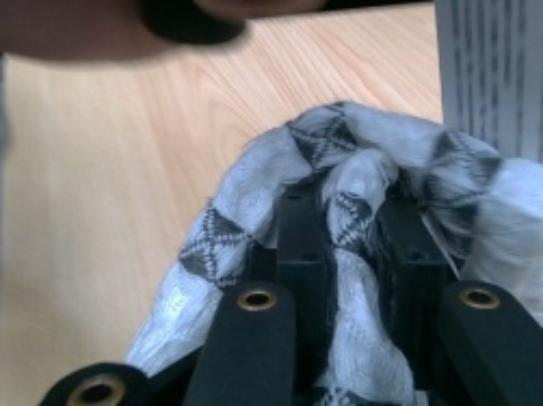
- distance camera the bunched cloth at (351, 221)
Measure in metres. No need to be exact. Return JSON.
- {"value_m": 0.09}
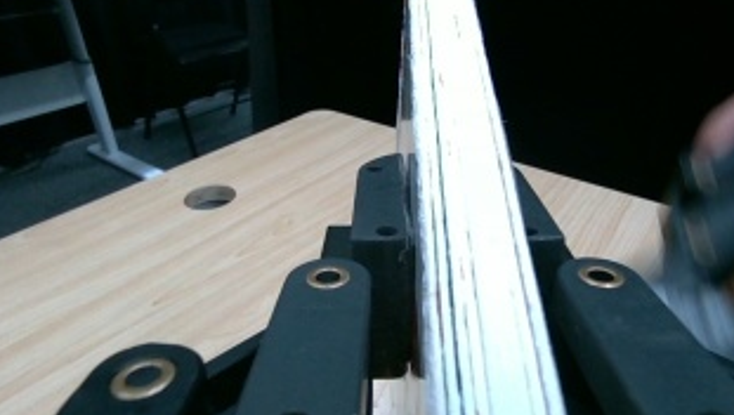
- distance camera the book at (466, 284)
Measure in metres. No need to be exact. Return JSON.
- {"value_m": 0.07}
